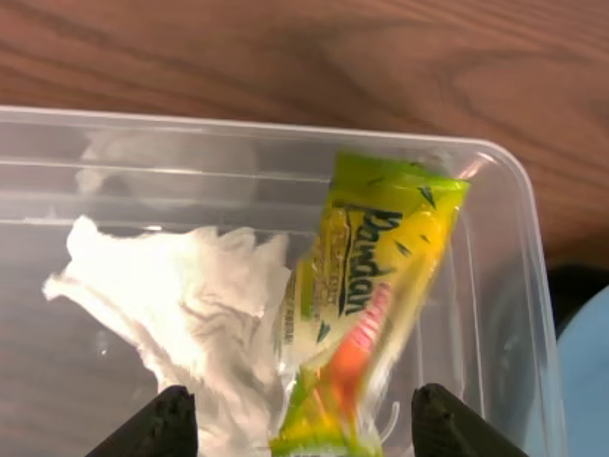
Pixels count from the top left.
- camera depth of point 516,142: 29.5 cm
- Euclidean point 372,31–point 136,186: 17.3 cm
- distant one of point 157,154, point 136,298: Point 157,154
- depth at point 544,74: 31.1 cm
